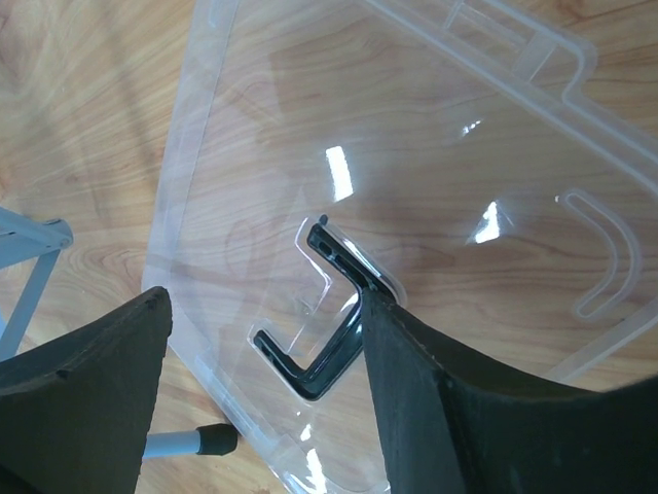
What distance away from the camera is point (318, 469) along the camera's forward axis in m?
0.250

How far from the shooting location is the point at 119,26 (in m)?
0.219

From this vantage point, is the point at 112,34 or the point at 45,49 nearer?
the point at 112,34

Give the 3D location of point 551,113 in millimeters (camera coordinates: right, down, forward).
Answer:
(59, -35, 123)

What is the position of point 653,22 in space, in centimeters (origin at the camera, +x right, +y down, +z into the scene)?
(7.2, -5.0, 10.6)

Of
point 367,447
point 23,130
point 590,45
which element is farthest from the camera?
point 23,130

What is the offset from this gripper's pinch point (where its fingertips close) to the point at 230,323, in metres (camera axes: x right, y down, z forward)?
(-0.035, 0.027, 0.104)

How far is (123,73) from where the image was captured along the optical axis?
23.1 centimetres

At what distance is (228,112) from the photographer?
193mm

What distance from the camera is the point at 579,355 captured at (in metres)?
0.141

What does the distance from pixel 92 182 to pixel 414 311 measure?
248 mm

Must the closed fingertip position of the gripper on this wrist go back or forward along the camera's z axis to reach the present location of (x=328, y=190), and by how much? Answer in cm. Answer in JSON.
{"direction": "forward", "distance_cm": 2.8}

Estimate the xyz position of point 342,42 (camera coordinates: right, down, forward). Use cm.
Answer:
(0.4, -6.9, 15.0)

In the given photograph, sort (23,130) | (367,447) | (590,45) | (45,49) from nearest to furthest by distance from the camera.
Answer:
(590,45) → (367,447) → (45,49) → (23,130)

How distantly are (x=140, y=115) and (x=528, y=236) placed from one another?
20.3 centimetres

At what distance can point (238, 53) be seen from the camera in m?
0.179

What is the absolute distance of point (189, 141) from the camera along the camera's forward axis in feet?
0.712

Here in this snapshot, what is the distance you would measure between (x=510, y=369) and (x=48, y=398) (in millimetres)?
81

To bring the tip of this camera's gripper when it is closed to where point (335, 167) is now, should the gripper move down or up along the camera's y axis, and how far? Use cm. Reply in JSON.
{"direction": "up", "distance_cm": 4.8}

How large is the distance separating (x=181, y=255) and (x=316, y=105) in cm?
13.9

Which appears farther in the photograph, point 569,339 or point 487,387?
point 569,339

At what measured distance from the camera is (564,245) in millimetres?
133

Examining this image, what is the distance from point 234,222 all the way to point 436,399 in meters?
0.157

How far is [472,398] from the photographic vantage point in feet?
0.216

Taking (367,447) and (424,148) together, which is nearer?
(424,148)

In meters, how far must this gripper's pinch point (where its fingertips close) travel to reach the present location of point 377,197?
0.055
